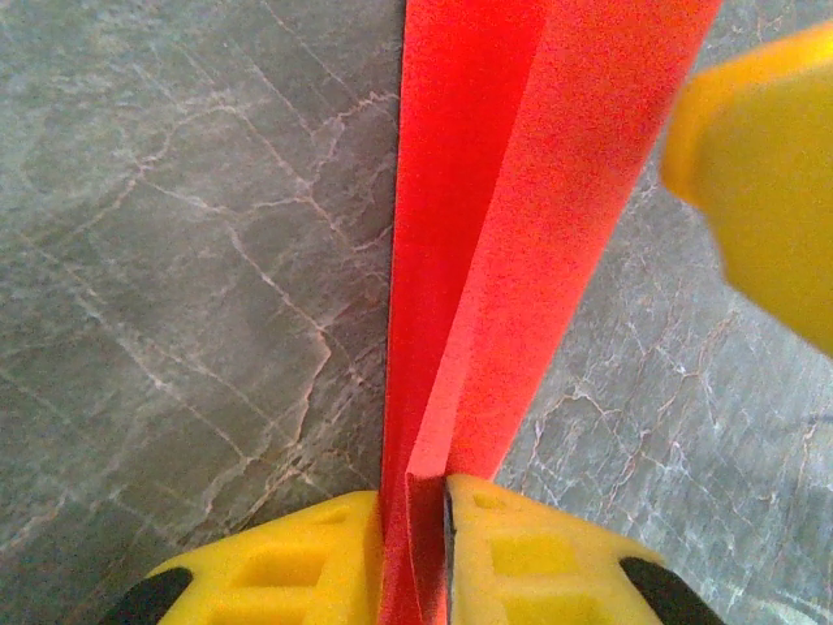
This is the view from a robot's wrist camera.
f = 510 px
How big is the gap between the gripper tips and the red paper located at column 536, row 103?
7.8cm.
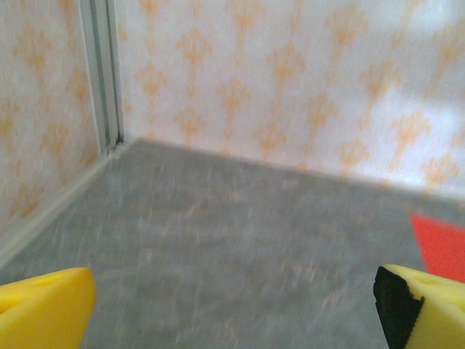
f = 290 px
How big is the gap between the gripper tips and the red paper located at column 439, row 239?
40.4cm.
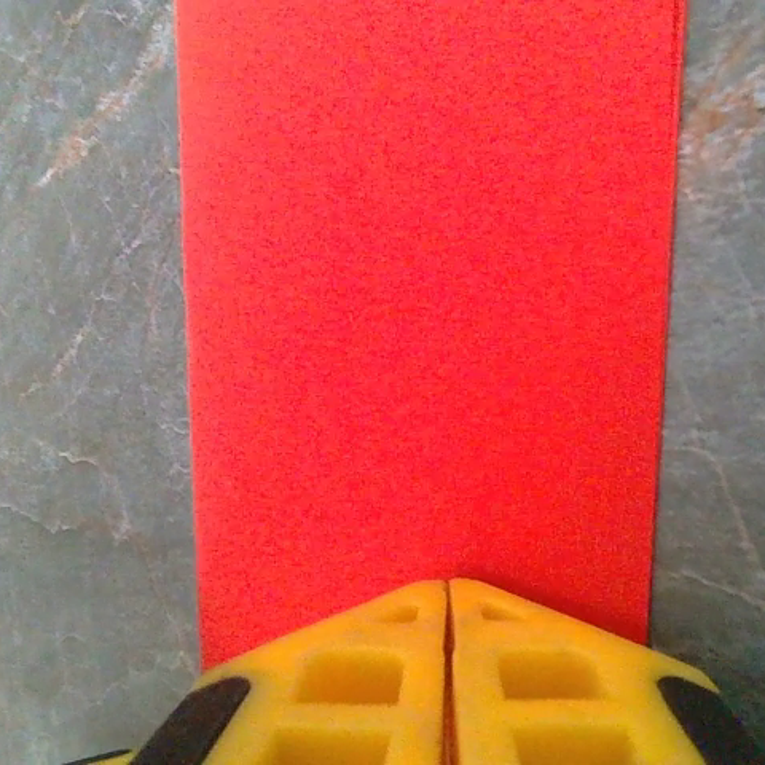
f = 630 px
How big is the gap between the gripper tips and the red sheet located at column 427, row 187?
6.3cm.
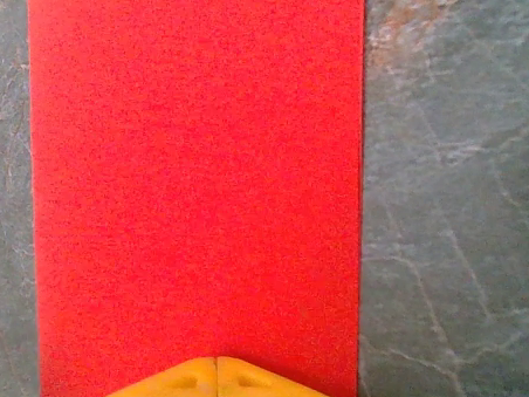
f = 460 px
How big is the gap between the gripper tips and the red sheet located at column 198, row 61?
6.2cm.
